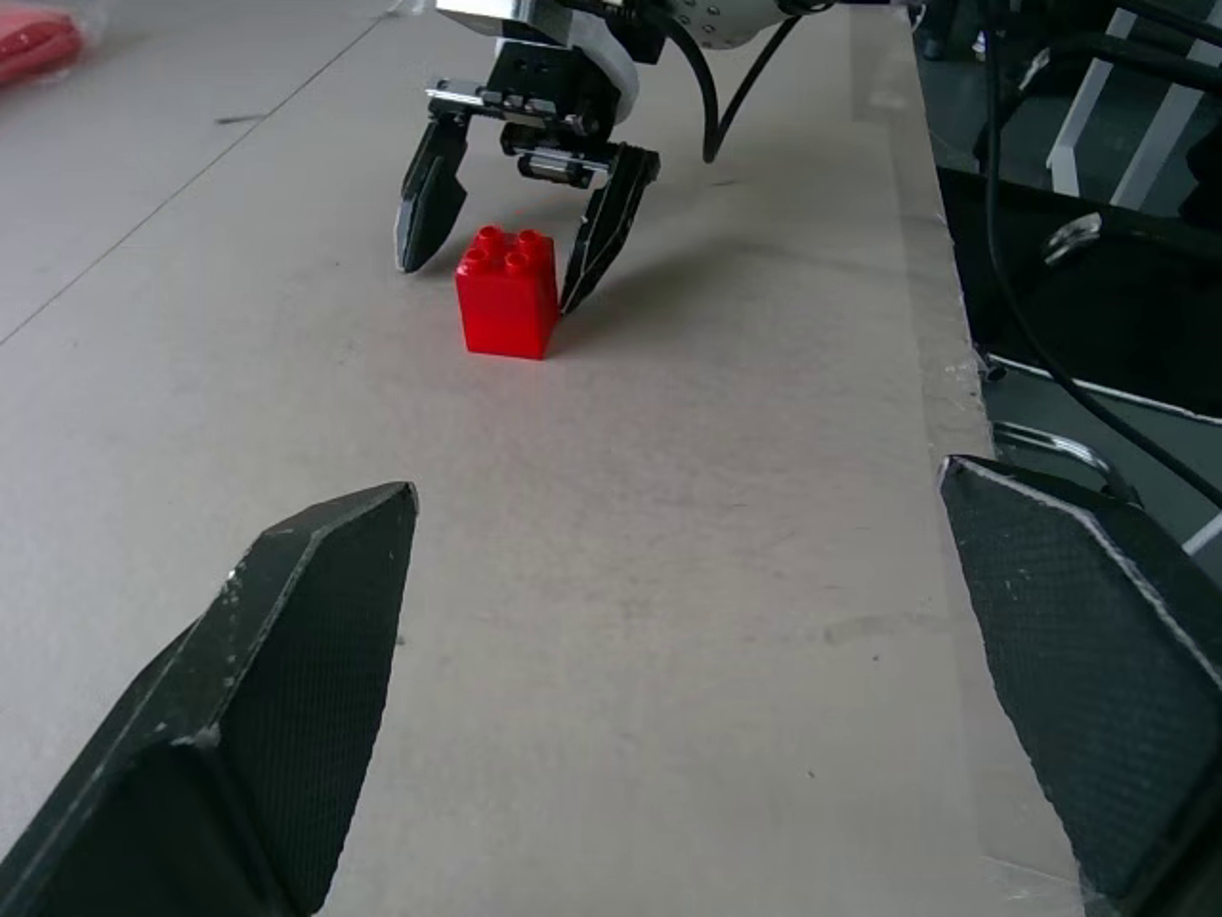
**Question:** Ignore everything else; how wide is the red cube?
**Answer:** 39 mm.

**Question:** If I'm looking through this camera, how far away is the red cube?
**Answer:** 278 mm.

